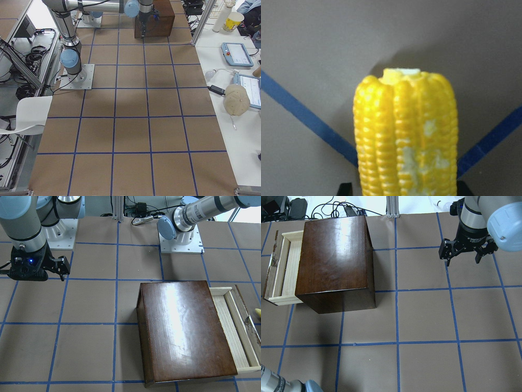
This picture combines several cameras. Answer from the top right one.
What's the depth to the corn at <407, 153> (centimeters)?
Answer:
~11.6 centimeters
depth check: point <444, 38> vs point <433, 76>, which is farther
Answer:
point <444, 38>
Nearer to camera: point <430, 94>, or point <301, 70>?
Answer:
point <430, 94>
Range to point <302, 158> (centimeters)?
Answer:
~18.5 centimeters
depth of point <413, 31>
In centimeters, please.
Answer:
~16.0 centimeters
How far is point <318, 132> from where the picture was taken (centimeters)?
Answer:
~17.8 centimeters
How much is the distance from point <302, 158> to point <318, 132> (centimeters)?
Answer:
~2.7 centimeters
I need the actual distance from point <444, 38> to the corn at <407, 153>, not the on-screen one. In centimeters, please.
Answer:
~8.4 centimeters
